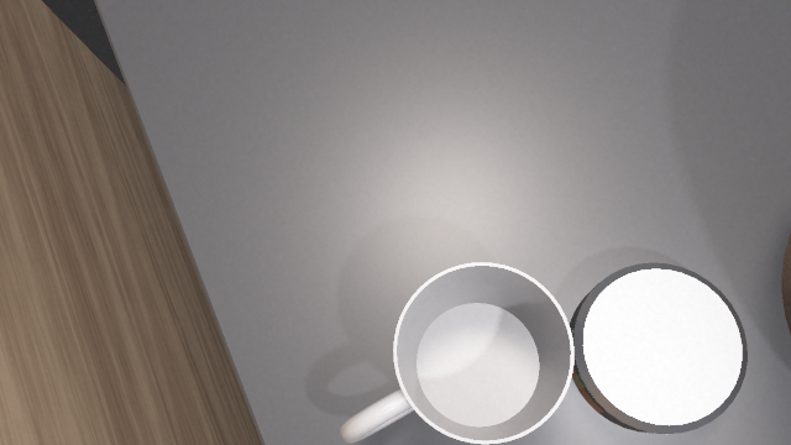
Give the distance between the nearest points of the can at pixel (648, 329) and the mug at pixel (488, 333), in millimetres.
about 11 mm
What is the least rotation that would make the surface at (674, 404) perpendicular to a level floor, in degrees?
about 90 deg
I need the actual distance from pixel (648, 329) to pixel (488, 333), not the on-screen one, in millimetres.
about 83 mm
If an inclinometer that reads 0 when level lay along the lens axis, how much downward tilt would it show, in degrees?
about 75 deg
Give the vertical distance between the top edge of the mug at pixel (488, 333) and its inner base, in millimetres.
about 79 mm
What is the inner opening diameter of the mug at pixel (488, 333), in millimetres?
about 76 mm
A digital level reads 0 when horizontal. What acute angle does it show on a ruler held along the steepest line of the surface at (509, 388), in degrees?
about 0 deg
